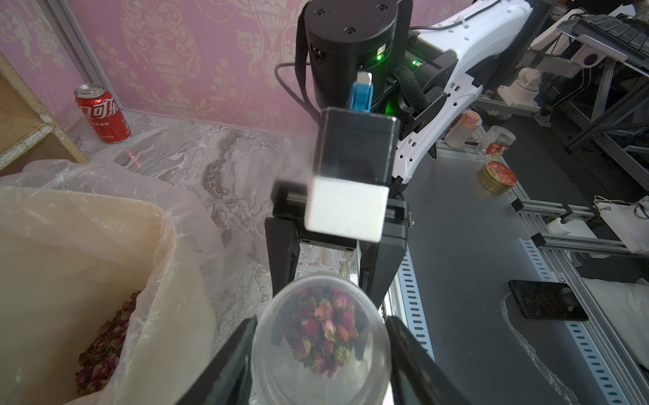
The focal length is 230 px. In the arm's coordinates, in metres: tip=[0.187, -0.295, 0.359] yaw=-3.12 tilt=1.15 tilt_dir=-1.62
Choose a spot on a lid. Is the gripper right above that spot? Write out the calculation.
Lid: at (321, 336)
Going straight down, the gripper lands at: (322, 327)
Gap right in the image ≈ -0.001 m
Gap up in the image ≈ -0.004 m
Image right, in the arm's axes = (cos(yaw), sin(yaw)) = (cos(-3.12), sin(-3.12)) = (-1.000, -0.022)
Image up, in the arm's axes = (-sin(yaw), cos(yaw)) = (0.022, -1.000)
Move = gap right × image right + gap up × image up = -0.001 × (-1.000, -0.022) + (-0.004) × (0.022, -1.000) = (0.001, 0.004) m
Goal = tip + move = (0.187, -0.295) + (0.001, 0.004) = (0.188, -0.291) m
Length of the move = √(0.001² + 0.004²) = 0.004 m
Lined up (within 0.02 m)? 0.004 < 0.02, so yes
